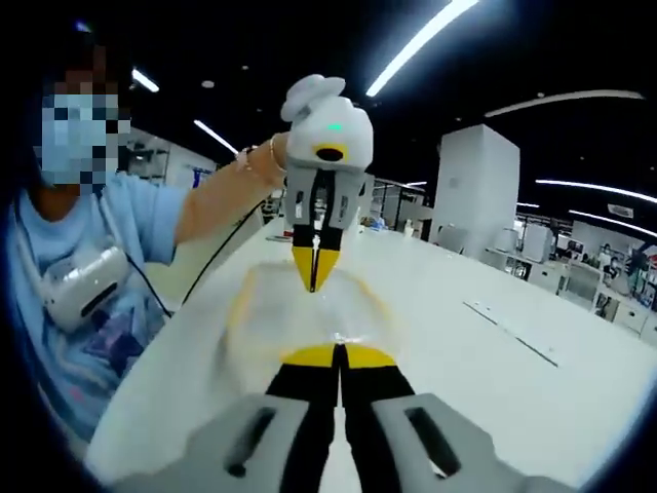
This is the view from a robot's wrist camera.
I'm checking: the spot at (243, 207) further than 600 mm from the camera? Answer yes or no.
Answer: No.
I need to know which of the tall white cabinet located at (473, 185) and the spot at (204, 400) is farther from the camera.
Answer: The tall white cabinet located at (473, 185).
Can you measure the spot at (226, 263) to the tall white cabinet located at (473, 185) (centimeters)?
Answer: 318.1 cm.
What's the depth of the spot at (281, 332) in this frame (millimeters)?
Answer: 266 mm.
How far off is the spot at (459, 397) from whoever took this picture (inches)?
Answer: 6.5 in.
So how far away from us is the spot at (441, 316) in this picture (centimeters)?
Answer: 36.8 cm.
